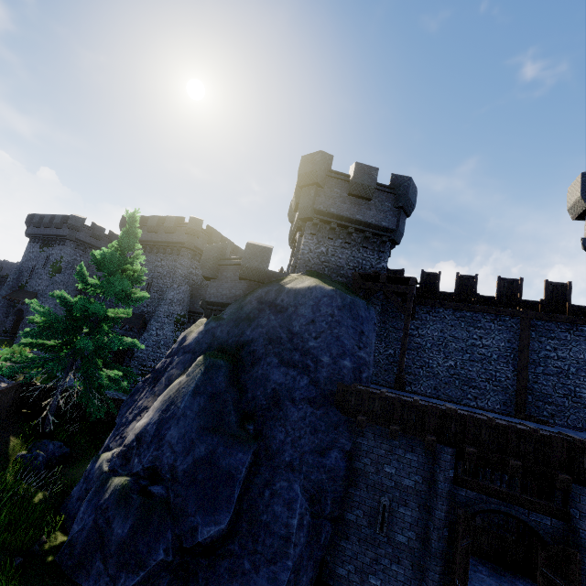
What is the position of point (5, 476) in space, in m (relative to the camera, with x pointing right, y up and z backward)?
(-9.45, -6.03, -9.62)

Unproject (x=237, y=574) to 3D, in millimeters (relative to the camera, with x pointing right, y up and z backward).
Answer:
(-1439, -7316, -7613)

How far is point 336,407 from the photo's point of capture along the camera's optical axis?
997cm

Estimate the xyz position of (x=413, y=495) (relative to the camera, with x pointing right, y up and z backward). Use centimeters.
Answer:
(355, -598, -864)

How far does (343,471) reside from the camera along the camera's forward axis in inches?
361

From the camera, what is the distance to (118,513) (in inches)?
309

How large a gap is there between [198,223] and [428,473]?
27.8 meters

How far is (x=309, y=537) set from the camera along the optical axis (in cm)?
858

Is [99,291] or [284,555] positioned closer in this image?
[284,555]

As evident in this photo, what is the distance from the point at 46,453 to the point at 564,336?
22.9m

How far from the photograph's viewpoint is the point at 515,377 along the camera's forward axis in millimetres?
14070

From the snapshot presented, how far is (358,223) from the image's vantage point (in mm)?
16141

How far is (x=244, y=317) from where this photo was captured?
1296 cm

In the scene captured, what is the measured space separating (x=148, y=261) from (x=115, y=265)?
19022mm

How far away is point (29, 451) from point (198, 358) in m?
7.35

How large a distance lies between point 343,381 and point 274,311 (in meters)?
4.22

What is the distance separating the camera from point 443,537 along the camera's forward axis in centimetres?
805

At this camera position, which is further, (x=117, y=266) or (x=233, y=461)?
(x=117, y=266)

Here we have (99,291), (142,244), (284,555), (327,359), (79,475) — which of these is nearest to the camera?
(284,555)

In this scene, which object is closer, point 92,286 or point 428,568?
point 428,568

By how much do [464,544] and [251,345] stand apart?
28.3 feet

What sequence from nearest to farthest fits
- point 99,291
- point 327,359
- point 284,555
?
point 284,555 < point 327,359 < point 99,291

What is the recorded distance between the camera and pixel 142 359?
27.0m
